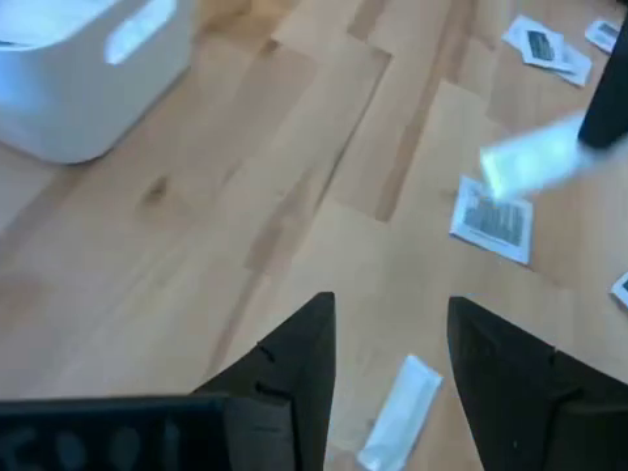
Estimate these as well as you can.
Operator: Give me the depth of the strip seen at <401, 408>. No need to be exact.
Robot: 21 centimetres
Operator: If I'm looking through this camera, how far away is the printed packet seen at <495, 221>? No need to be exact.
Robot: 27 centimetres
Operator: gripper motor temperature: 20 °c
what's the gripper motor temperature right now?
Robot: the gripper motor is at 20 °c.
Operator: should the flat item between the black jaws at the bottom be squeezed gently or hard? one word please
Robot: gently
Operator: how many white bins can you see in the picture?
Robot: there is one white bin, in the top left corner.
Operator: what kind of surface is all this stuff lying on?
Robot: it's lying on a light wooden surface with visible grain.
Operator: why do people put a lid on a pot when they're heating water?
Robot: a lid keeps the heat in, so the water boils faster.
